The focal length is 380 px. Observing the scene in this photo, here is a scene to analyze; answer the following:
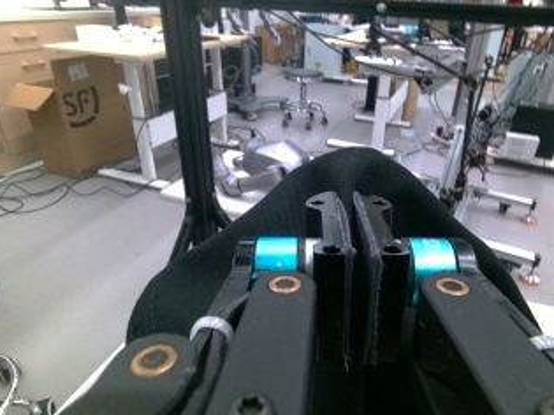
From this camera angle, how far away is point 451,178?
5.443 ft

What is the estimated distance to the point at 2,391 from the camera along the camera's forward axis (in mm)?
1083

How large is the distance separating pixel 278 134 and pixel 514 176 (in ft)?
5.643

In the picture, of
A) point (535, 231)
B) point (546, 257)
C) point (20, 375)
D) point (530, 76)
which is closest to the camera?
point (20, 375)

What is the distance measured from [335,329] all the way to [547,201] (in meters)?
2.582

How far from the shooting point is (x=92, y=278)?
1.538 m

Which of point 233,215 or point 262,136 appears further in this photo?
point 262,136

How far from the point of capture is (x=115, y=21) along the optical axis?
2.739 m

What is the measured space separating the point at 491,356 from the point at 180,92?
123.9cm

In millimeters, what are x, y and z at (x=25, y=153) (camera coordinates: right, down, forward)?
(-1529, -328, 2448)

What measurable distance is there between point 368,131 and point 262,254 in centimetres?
322.0

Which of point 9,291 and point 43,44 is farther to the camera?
point 43,44

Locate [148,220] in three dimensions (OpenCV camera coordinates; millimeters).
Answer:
(-615, 64, 1899)

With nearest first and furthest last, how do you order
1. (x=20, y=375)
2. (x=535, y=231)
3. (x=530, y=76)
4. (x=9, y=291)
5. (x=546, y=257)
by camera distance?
(x=20, y=375), (x=9, y=291), (x=546, y=257), (x=535, y=231), (x=530, y=76)

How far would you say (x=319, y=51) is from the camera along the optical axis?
4.557 m

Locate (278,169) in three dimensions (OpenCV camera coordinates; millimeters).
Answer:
(13, -190, 1923)

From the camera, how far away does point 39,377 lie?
1.157 meters

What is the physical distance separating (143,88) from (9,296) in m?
1.161

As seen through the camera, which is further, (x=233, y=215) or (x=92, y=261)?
(x=233, y=215)

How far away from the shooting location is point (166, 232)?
180.8 centimetres

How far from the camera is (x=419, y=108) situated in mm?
3352

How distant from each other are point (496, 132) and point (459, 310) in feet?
10.387

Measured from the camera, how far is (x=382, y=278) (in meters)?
0.078
